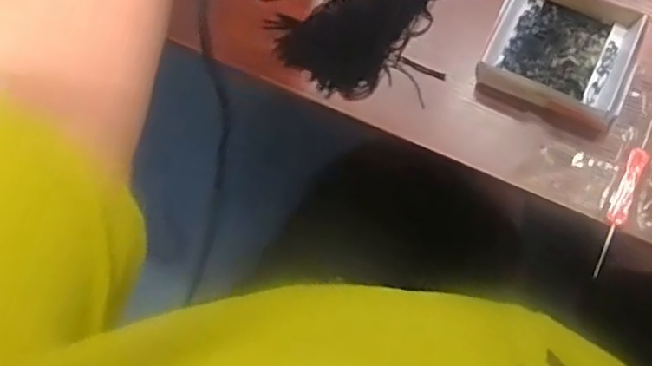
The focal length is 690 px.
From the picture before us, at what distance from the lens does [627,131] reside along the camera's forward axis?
0.502 m

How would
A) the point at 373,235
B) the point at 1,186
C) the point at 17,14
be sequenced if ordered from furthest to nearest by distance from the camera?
the point at 373,235
the point at 17,14
the point at 1,186

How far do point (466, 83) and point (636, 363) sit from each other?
283 mm

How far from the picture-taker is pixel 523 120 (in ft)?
1.725

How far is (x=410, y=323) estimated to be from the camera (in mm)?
411

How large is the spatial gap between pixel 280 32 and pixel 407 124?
0.446 feet

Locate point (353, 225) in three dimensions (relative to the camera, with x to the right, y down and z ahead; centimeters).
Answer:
(3.1, 4.3, 72.8)

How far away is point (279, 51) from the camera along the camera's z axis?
0.576 metres

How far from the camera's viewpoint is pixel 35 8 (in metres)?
0.375

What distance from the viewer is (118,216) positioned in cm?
34.4

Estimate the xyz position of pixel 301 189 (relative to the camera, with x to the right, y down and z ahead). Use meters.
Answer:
(-0.023, 0.006, 0.730)

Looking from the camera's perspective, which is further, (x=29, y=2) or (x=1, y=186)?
(x=29, y=2)

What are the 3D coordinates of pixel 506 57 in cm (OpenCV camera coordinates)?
(14.6, -10.1, 53.8)

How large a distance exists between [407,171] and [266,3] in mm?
227

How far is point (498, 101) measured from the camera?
53.3cm

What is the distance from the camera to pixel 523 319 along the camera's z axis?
41.9cm

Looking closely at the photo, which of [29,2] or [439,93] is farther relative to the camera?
[439,93]

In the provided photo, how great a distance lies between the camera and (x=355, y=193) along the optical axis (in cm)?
72.6

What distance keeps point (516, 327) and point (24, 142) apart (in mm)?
279

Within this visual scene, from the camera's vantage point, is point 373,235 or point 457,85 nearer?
point 457,85

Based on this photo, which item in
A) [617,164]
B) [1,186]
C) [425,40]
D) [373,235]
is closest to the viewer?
[1,186]

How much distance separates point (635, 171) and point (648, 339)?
0.162 m

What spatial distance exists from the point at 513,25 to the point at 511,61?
0.105 ft
